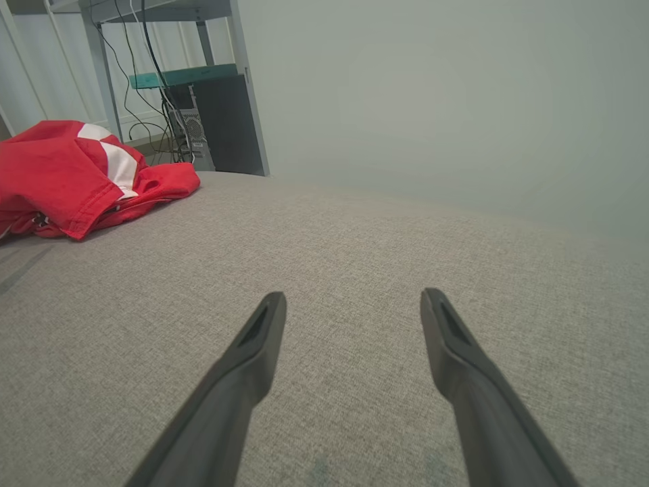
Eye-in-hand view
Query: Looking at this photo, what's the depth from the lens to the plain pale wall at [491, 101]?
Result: 54.6 cm
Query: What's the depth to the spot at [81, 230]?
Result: 35.4 cm
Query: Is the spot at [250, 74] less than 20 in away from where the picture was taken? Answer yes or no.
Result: No
